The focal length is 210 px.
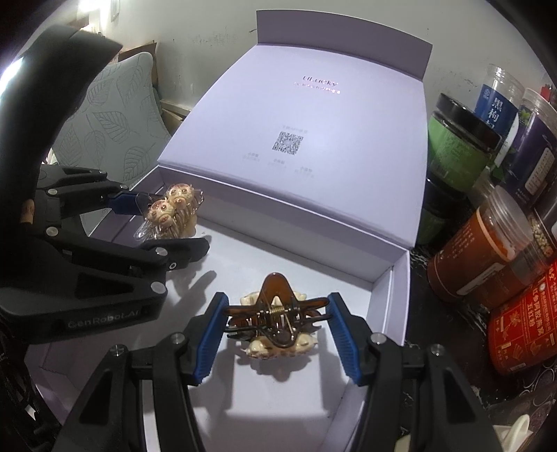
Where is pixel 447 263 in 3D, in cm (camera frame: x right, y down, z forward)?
(16.3, 2.1, 15.5)

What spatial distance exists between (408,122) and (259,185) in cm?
14.7

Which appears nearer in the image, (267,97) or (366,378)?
(366,378)

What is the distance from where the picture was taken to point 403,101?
149mm

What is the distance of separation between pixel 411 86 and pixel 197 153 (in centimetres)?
23.6

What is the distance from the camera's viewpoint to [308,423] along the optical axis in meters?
0.107

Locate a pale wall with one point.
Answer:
[209,27]

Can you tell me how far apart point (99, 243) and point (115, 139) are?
0.676m

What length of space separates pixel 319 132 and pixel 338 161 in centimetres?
3.0

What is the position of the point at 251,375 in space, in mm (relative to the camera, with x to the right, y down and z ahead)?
(-17, 94, 127)

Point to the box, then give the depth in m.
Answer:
(396,296), 0.122 m

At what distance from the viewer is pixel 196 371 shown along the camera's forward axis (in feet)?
0.209

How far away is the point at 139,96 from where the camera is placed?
483 mm

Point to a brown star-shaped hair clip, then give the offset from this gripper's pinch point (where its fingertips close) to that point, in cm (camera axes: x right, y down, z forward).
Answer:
(274, 288), offset (-0.2, -1.1, -1.5)

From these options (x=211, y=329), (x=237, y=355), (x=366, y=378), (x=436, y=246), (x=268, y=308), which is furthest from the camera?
(x=436, y=246)

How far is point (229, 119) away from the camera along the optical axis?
0.164 m

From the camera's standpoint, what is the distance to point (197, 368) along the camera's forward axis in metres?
0.065

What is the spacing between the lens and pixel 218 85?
7.04 inches

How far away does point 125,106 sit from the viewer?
18.07 inches

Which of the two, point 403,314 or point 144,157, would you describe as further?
point 144,157
